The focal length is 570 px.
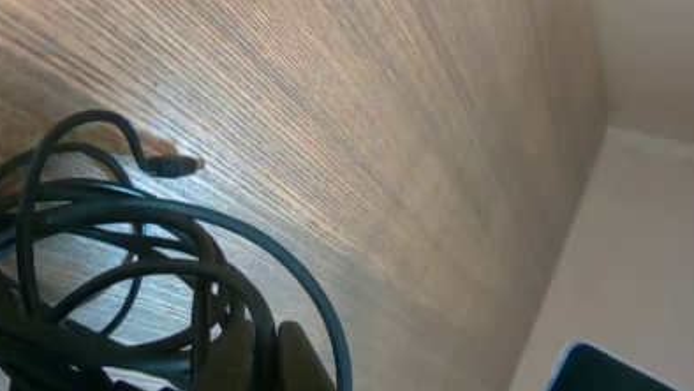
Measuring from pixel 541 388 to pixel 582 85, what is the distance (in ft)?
1.397

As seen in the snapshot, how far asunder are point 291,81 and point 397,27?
0.098m

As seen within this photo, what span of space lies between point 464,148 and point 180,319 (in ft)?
0.959

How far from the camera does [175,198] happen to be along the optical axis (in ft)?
0.775

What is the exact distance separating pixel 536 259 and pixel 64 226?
27.41 inches

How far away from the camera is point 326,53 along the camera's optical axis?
0.293 metres

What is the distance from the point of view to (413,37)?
1.181 ft

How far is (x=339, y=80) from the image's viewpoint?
30.9cm

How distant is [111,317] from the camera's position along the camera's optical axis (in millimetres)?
224

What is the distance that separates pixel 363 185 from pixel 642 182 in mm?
676

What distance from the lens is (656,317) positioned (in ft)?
2.741

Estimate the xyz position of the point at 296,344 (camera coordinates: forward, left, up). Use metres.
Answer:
(0.084, 0.008, -0.021)

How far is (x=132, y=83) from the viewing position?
0.660ft

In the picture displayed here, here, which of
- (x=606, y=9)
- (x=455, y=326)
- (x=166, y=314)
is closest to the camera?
(x=166, y=314)

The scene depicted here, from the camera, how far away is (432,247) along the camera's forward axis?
19.09 inches

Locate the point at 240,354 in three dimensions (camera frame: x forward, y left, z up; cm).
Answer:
(8.0, 1.5, -2.2)

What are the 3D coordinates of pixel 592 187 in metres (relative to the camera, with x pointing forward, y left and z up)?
(0.919, -0.367, 0.015)

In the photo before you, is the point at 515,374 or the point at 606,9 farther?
the point at 515,374

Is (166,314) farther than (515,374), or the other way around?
(515,374)

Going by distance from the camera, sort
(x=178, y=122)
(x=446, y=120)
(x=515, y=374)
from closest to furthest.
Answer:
(x=178, y=122), (x=446, y=120), (x=515, y=374)

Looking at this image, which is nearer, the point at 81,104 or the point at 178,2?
the point at 81,104

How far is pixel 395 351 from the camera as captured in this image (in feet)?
1.593

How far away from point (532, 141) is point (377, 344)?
0.295 m
